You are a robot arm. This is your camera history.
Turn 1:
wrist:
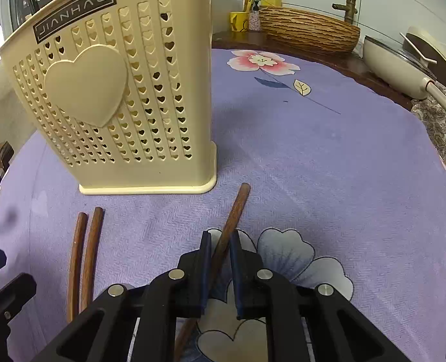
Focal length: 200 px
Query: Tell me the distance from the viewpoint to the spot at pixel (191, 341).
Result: The spot at pixel (191, 341) lies at roughly 8.7 cm from the camera.
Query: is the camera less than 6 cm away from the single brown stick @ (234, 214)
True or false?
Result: false
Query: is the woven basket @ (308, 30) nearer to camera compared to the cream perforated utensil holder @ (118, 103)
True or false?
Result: false
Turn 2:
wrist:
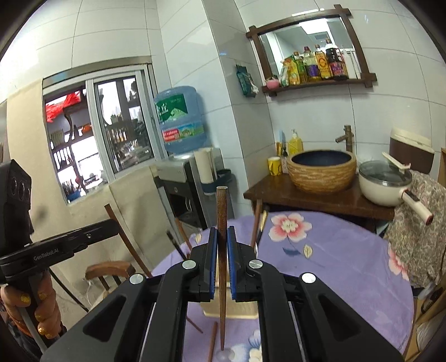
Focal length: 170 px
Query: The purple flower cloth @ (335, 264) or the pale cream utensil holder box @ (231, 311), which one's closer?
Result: In the comparison between the pale cream utensil holder box @ (231, 311) and the purple flower cloth @ (335, 264), the closer to the camera is the pale cream utensil holder box.
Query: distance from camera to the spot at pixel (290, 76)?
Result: The z-distance from the camera to the spot at pixel (290, 76) is 81.1 cm.
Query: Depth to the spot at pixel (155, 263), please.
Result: Seen from the camera, the spot at pixel (155, 263) lies at a depth of 110.6 cm.
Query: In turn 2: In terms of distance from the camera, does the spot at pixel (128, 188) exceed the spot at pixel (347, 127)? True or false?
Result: true
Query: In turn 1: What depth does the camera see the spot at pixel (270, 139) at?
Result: The spot at pixel (270, 139) sits 19.5 cm from the camera.
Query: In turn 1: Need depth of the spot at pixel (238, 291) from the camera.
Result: Along the camera's viewing axis, the spot at pixel (238, 291) is 7.2 cm out.
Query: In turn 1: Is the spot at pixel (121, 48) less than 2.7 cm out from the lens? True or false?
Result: false
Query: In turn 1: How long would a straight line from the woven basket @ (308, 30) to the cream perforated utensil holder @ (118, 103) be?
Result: The distance of the woven basket @ (308, 30) from the cream perforated utensil holder @ (118, 103) is about 61.4 cm.
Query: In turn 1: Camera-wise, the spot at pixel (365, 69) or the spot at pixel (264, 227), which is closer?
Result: Of the spot at pixel (365, 69) and the spot at pixel (264, 227), the shallower in depth is the spot at pixel (264, 227).
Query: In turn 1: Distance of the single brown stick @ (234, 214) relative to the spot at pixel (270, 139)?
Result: The single brown stick @ (234, 214) lies at a distance from the spot at pixel (270, 139) of about 9.4 cm.
